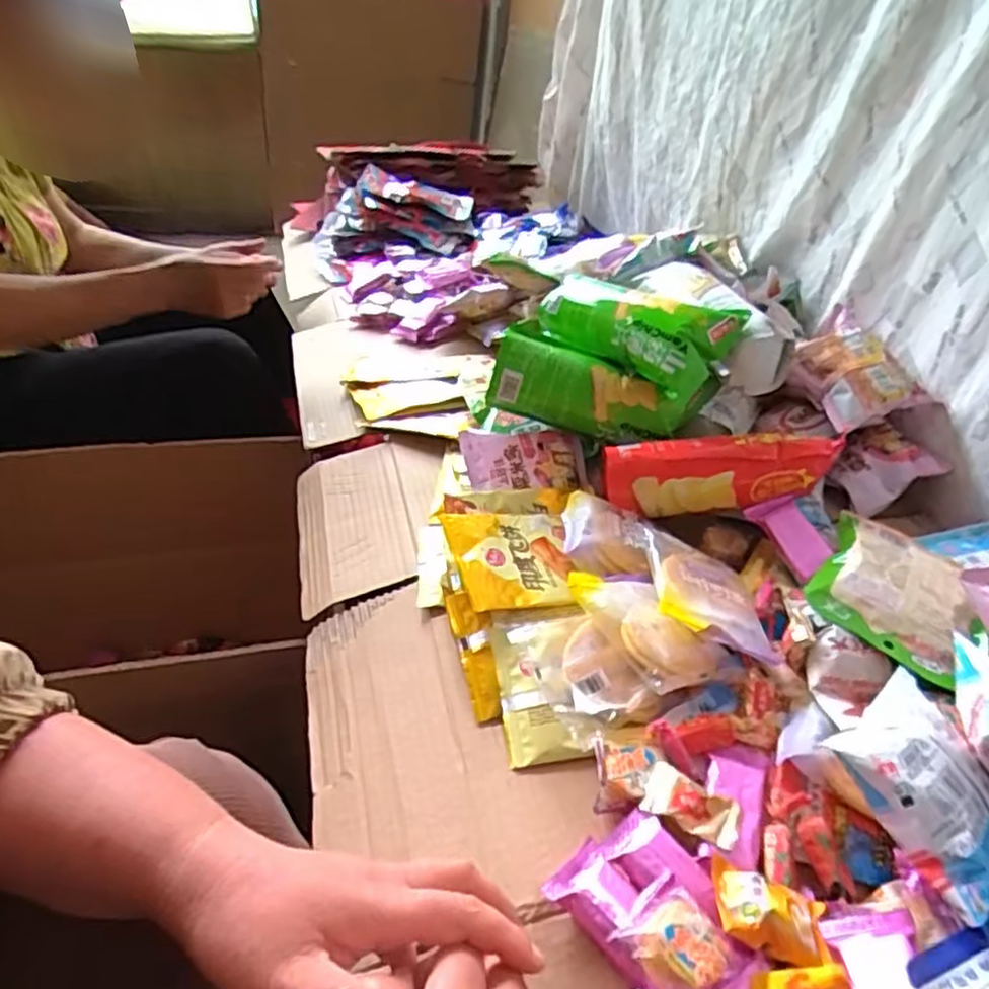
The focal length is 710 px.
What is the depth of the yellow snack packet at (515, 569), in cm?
58.5
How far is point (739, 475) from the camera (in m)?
0.619
